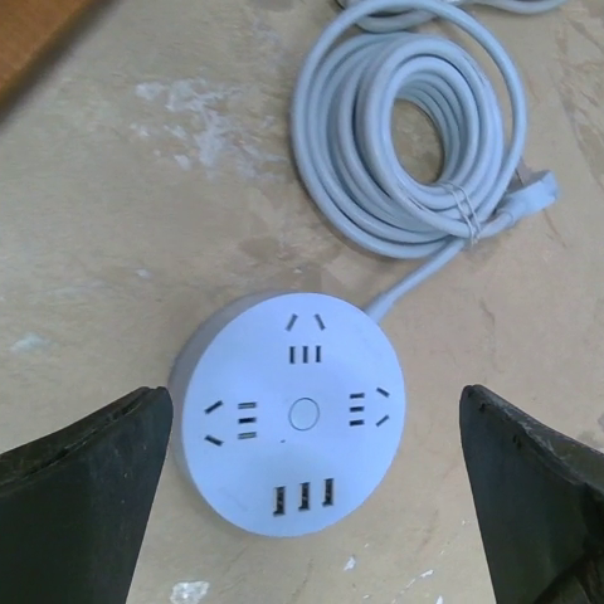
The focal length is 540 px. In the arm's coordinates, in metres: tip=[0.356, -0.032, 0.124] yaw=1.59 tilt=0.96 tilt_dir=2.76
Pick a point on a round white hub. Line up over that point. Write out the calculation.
Round white hub: pixel (293, 434)
Going straight down, the gripper lands at: (223, 372)
Offset right in the image ≈ 0.032 m
Offset up in the image ≈ -0.028 m
Image right, in the arm's axes = (cos(yaw), sin(yaw)) = (cos(1.59), sin(1.59)) = (-0.019, 1.000)
Image up, in the arm's axes = (-sin(yaw), cos(yaw)) = (-1.000, -0.019)
Move = offset right × image right + offset up × image up = 0.032 × (-0.019, 1.000) + (-0.028) × (-1.000, -0.019) = (0.027, 0.033) m
New position = tip + move = (0.356, -0.032) + (0.027, 0.033) = (0.383, 0.001) m
Length of the move = √(0.027² + 0.033²) = 0.043 m
Lined up before the move (within 0.02 m)? 0.043 ≥ 0.02, so no
